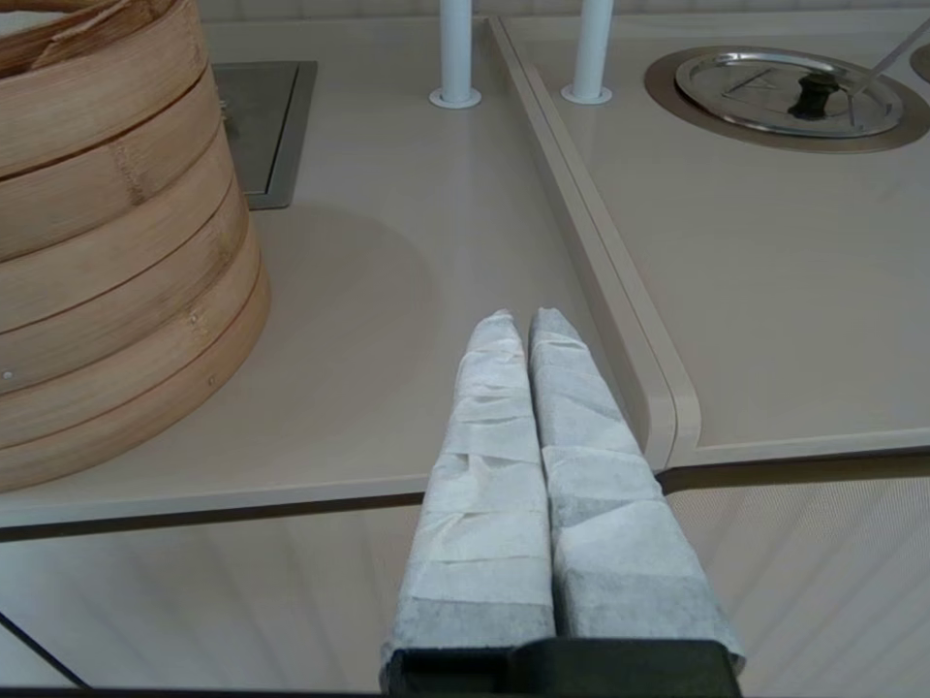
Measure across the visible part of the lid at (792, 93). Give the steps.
Physical span ≈ 19.6 cm
Edge pixels: (676, 77), (902, 109)
Apparent span = √((902 − 676)² + (109 − 77)²) = 228 px
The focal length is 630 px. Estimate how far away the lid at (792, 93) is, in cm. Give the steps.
Distance from the camera = focal length × physical span / apparent span = 630 × 19.6 / 228 = 54.2 cm
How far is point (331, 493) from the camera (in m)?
0.305
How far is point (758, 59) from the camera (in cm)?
62.0
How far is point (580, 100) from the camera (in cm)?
57.9
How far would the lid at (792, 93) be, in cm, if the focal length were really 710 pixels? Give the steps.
Distance from the camera = focal length × physical span / apparent span = 710 × 19.6 / 228 = 61.0 cm
